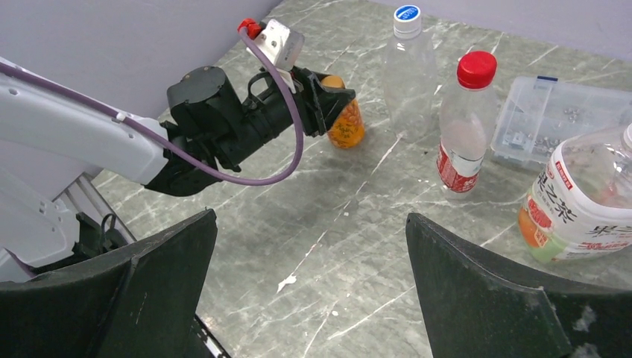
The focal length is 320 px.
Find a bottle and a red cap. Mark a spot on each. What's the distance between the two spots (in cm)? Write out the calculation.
Bottle: at (575, 210), depth ≈ 27.6 cm
Red cap: at (477, 63), depth ≈ 28.4 cm
Gap in the image plane ≈ 15.3 cm
Depth gap = 28.4 − 27.6 = 0.8 cm
Straight-line distance = √(gap in the image plane² + depth gap²) = √(15.3² + 0.8²) = 15.3 cm
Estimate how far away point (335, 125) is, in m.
0.508
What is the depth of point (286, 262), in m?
0.484
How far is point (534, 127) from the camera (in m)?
0.442
